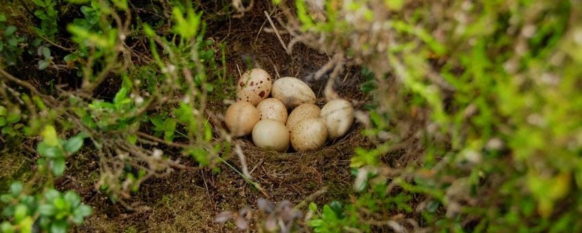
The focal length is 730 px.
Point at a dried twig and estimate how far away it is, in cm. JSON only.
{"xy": [276, 33], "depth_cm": 80.5}
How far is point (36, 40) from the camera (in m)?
0.669
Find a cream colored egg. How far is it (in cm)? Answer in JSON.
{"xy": [292, 92], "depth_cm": 78.8}
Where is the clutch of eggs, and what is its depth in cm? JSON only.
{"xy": [278, 116], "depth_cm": 77.6}
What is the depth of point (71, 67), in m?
0.686
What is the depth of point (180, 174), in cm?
70.8
